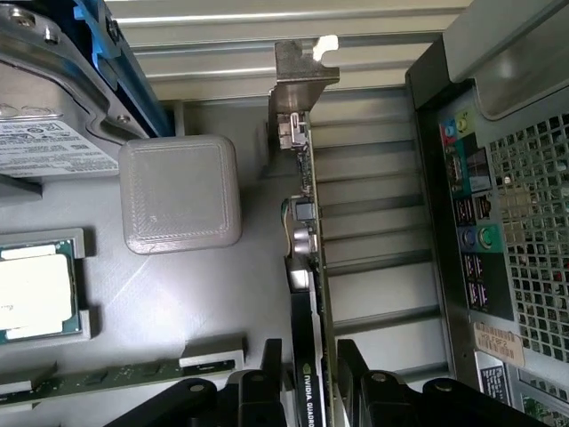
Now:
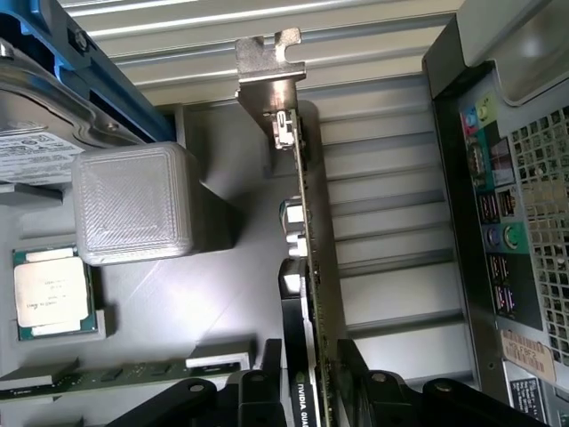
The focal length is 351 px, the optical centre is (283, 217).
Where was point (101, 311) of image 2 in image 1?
[86, 311]
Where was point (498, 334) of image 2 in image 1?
[471, 327]
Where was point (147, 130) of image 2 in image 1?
[153, 124]
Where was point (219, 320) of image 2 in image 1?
[210, 318]
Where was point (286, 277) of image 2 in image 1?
[293, 273]
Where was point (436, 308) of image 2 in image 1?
[416, 304]
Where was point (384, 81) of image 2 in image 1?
[370, 91]
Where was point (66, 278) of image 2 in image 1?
[47, 277]
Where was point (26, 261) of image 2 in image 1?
[1, 258]
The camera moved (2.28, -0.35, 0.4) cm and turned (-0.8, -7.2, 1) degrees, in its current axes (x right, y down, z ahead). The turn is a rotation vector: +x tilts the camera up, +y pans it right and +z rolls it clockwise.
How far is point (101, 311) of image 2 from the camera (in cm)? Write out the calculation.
Match in image 1: (86, 311)
Lens distortion: small
Corrected for the turn = (86, 311) rotated by (0.8, 7.2, -1) degrees = (143, 303)
Parallax in x = 143 - 101 = 42 px
Pixels from centre = 143 - 283 = -140 px
Depth = (focal length × move right - pixels from centre × move ahead) / parallax = (351 × 2.28 - (-140) × 0.4) / 42 = (800.28 - (-56)) / 42 = 856.28 / 42 = 20.4 cm
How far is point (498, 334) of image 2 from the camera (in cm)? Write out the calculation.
Match in image 1: (471, 327)
Lens distortion: small
Corrected for the turn = (471, 327) rotated by (0.8, 7.2, -1) degrees = (533, 326)
Parallax in x = 533 - 498 = 35 px
Pixels from centre = 533 - 283 = 250 px
Depth = (focal length × move right - pixels from centre × move ahead) / parallax = (351 × 2.28 - 250 × 0.4) / 35 = (800.28 - 100) / 35 = 700.28 / 35 = 20.0 cm
